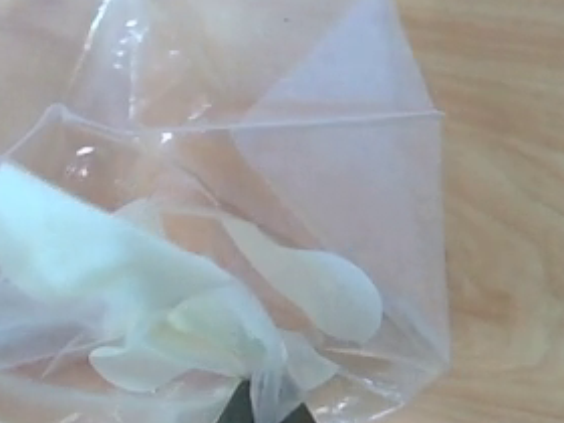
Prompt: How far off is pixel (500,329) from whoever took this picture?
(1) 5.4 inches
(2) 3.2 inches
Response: (1)

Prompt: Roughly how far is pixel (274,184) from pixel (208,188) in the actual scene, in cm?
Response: 1.4 centimetres

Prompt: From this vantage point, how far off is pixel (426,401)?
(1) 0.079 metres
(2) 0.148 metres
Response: (2)

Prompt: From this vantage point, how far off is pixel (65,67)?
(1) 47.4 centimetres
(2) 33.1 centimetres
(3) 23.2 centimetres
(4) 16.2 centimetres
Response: (4)

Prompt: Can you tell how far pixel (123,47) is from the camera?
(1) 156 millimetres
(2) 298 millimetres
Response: (1)

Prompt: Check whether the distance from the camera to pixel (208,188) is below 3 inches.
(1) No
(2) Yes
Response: (1)

